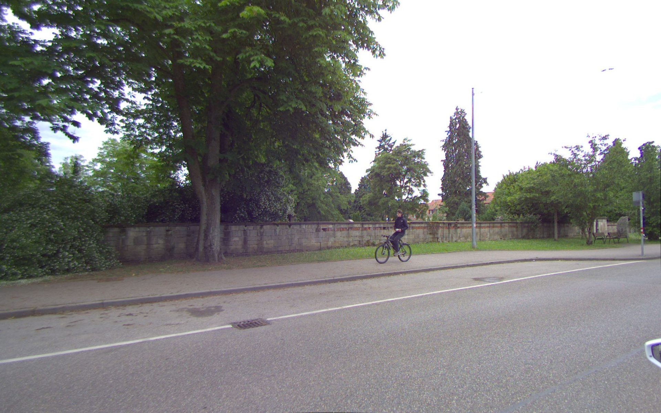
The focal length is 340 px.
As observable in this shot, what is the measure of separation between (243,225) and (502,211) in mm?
23195

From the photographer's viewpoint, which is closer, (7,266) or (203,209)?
(7,266)

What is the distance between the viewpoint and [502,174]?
32.8 m

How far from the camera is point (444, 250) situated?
51.7 feet

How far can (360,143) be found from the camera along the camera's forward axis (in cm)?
1387

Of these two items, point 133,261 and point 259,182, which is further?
point 259,182

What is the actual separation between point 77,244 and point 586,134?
25.1m

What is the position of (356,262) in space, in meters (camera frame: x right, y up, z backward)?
(0.82, -1.79, -11.84)

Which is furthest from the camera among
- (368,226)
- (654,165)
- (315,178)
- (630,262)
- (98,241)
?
(315,178)

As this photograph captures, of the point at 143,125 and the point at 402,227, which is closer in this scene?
the point at 402,227

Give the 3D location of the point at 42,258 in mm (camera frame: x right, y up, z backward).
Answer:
(-7840, -1282, -9136)

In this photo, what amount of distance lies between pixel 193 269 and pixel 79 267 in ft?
10.3

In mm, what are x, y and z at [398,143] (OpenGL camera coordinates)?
(10556, 10193, -54878)

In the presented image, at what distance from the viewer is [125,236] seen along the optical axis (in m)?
12.1

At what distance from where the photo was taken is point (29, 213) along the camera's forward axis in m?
8.83

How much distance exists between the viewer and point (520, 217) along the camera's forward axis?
92.1 ft

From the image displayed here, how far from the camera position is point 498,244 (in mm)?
18138

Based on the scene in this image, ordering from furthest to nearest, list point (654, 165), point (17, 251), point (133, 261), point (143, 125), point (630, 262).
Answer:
1. point (654, 165)
2. point (143, 125)
3. point (630, 262)
4. point (133, 261)
5. point (17, 251)

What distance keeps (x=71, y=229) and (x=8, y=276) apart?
1677 mm

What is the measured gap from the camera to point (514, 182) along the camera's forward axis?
26437 mm

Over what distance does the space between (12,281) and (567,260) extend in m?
17.7

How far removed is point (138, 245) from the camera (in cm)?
1233

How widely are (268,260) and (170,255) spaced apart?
398cm
